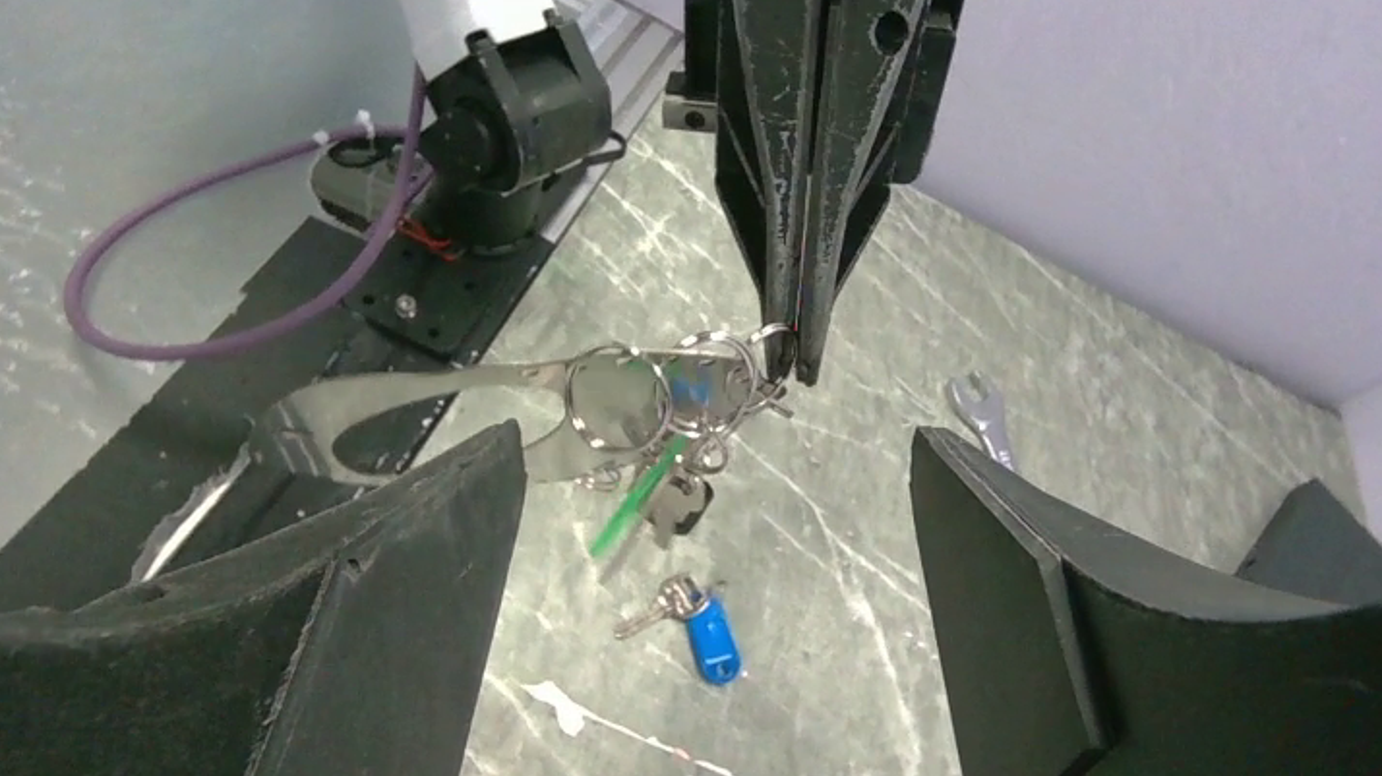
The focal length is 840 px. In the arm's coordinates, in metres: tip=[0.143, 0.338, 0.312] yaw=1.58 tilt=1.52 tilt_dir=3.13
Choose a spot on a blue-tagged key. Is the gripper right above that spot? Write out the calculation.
Blue-tagged key: at (699, 627)
Where the gripper would land: (487, 757)
Error right in the image ≈ 0.096 m
Error up in the image ≈ 0.068 m
Image right, in the arm's axes = (cos(yaw), sin(yaw)) = (cos(1.58), sin(1.58)) = (-0.009, 1.000)
Image up, in the arm's axes = (-sin(yaw), cos(yaw)) = (-1.000, -0.009)
Move = error right * image right + error up * image up = 0.096 * (-0.009, 1.000) + 0.068 * (-1.000, -0.009) = (-0.069, 0.095) m
Goal = tip + move = (0.143, 0.338) + (-0.069, 0.095) = (0.074, 0.433) m
Length of the move = sqrt((-0.069)^2 + 0.095^2) = 0.117 m
Lined up (within 0.02 m)? 0.117 >= 0.02, so no
